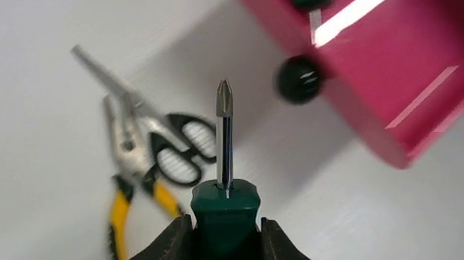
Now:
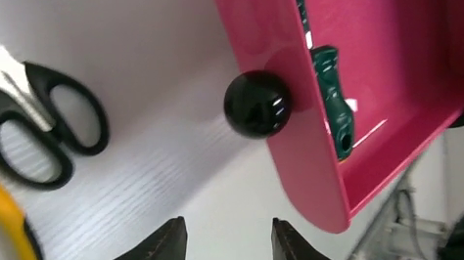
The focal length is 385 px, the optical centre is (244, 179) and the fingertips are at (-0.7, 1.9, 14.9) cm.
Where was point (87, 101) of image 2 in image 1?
[207, 128]
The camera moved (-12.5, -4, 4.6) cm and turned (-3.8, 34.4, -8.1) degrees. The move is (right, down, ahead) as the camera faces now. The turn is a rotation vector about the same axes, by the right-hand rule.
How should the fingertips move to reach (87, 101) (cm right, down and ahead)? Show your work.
Same point in image 1: (207, 128)
Lens distortion: small
With the camera's turn undone = (207, 128) rotated by (3.8, -34.4, 8.1) degrees = (-66, 56)
Parallax in x = -66 - 87 = -153 px
Pixels from centre = -66 - 244 = -310 px
Depth = (focal length × move right - pixels from centre × move ahead) / parallax = (385 × (-12.5) - (-310) × 4.6) / (-153) = (-4812.5 - (-1426)) / (-153) = -3386.5 / (-153) = 22.1 cm
Right of the camera = (x - centre x) × depth / focal length = (87 - 244) × 22.1 / 385 = -9.0 cm
Down from the camera = (y - centre y) × depth / focal length = (101 - 179) × 22.1 / 385 = -4.5 cm
From the fingertips = (right, down, depth) - fingertips = (-9.0, -4.5, 22.1) - (-0.7, 1.9, 14.9) = (-8.3, -6.4, 7.2) cm
Between the fingers? no
